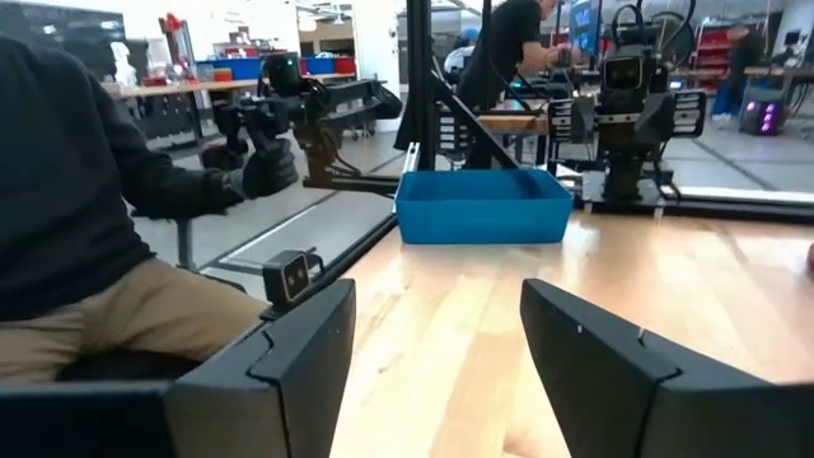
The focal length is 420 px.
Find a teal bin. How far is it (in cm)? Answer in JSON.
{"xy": [464, 208], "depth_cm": 58.6}
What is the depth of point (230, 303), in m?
0.871
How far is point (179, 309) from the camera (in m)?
0.819
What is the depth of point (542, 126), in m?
1.867
